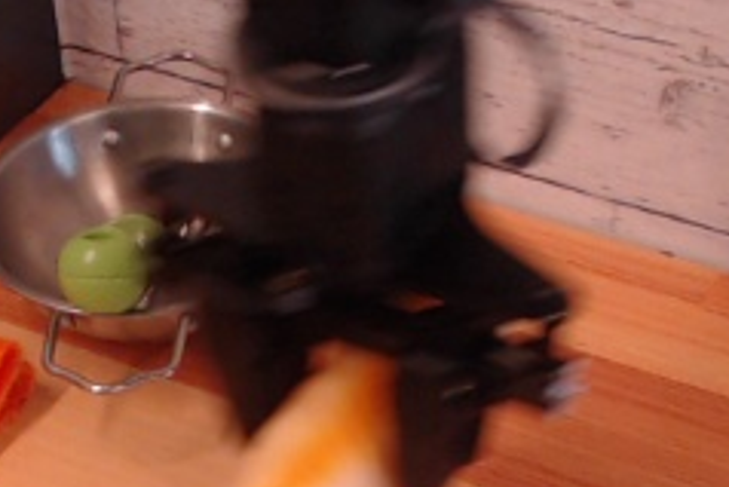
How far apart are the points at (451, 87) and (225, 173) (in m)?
0.056
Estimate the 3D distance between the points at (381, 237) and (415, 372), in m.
0.029
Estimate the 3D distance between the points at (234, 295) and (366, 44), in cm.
8.0
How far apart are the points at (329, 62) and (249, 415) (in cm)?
10.5
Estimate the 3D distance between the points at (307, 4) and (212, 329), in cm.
9.1
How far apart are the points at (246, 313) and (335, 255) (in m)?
0.035
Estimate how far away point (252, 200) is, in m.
0.403
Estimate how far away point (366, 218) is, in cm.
37.3
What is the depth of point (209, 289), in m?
0.408
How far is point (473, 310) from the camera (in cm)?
39.1
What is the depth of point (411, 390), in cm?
39.4
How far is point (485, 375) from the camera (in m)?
0.393
